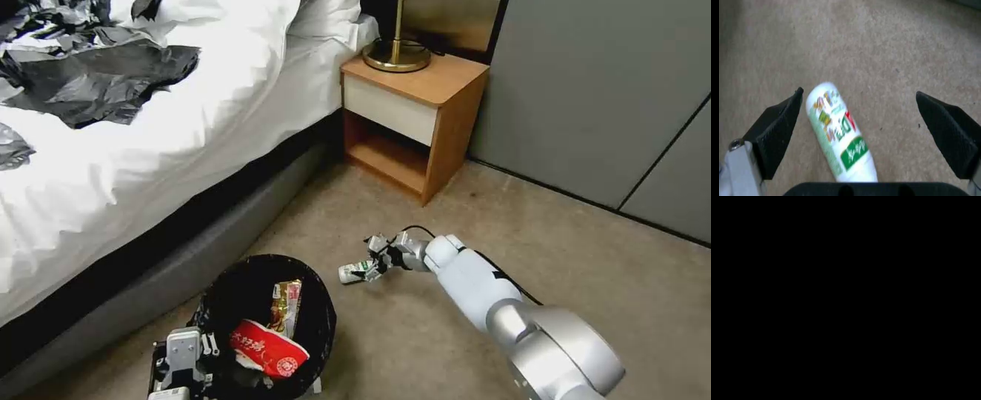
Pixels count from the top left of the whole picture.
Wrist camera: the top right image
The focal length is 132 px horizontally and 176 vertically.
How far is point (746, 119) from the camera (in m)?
0.19
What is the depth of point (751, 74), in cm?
21.1
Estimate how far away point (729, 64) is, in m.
0.21
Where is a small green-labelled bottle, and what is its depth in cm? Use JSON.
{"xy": [838, 133], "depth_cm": 15.5}
